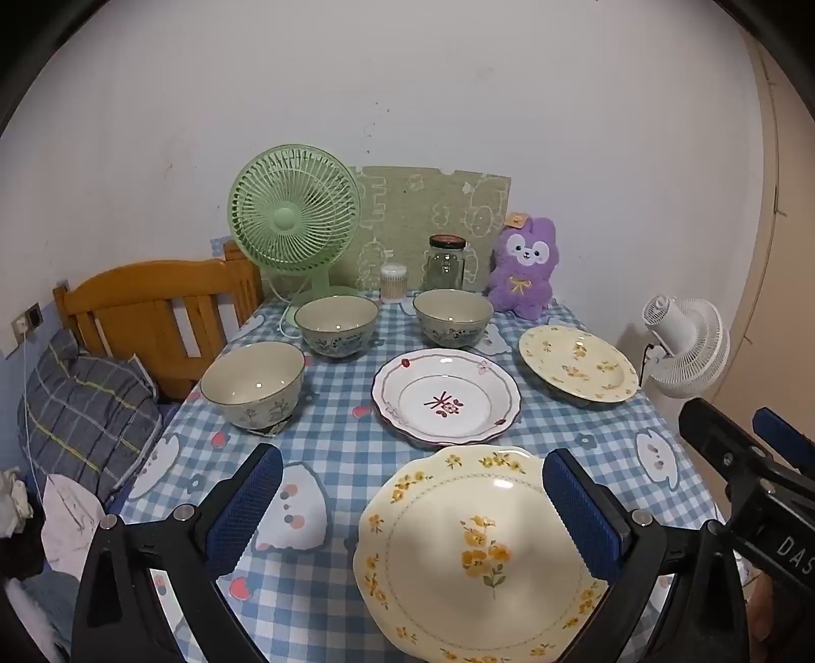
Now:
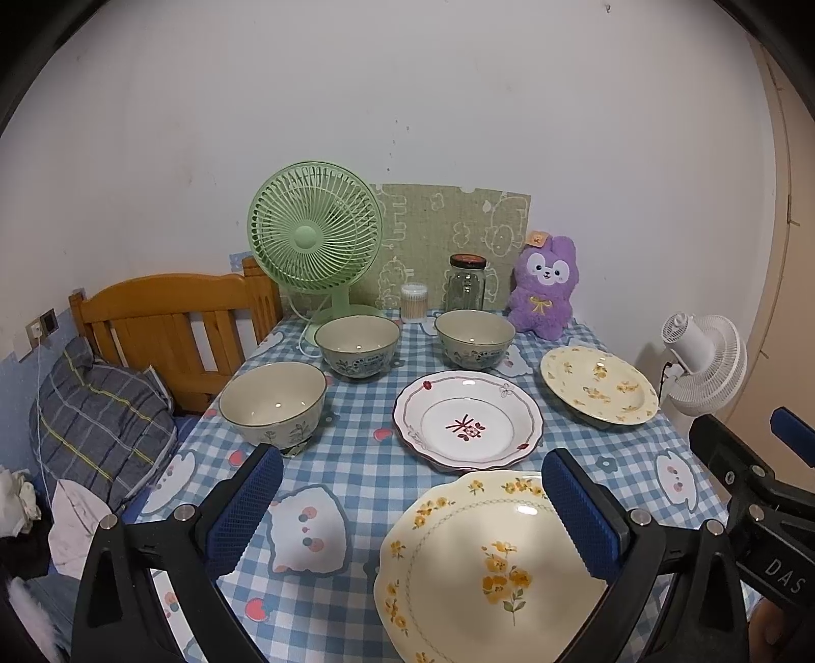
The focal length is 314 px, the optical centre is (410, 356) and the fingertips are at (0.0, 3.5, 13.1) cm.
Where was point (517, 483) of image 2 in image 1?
[495, 458]
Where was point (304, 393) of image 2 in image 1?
[284, 371]
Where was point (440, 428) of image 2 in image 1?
[418, 405]
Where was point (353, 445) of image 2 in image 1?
[332, 423]
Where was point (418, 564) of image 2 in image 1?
[397, 538]
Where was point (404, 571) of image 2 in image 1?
[383, 545]
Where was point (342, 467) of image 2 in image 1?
[322, 444]
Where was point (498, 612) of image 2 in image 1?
[479, 586]
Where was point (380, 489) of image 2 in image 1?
[359, 465]
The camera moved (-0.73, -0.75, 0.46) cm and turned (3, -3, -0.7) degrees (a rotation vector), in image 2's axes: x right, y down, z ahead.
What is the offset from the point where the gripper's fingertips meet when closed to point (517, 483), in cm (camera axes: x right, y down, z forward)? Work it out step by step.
Match in image 1: (495, 458)
Lens distortion: too large to triangulate
Depth by eye ≈ 26.9 cm
Right of the camera ≈ 10.2 cm
Down from the camera ≈ 12.0 cm
From the fingertips = (right, down, depth) - fingertips = (10.2, 12.0, 26.9) - (0.0, 3.5, 13.1) = (10.2, 8.5, 13.8) cm
Between the fingers? no
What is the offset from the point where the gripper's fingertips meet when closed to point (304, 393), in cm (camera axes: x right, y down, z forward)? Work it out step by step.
Match in image 1: (284, 371)
Lens distortion: small
Without the rotation = (284, 371) rotated by (-3, 3, 0.7) degrees = (302, 386)
Disparity in y = 386 - 393 = -7 px, too small to triangulate
Depth by eye ≈ 36.3 cm
Right of the camera ≈ -12.8 cm
Down from the camera ≈ 4.4 cm
From the fingertips = (right, down, depth) - fingertips = (-12.8, 4.4, 36.3) - (0.0, 3.5, 13.1) = (-12.8, 0.9, 23.2) cm
Between the fingers? no
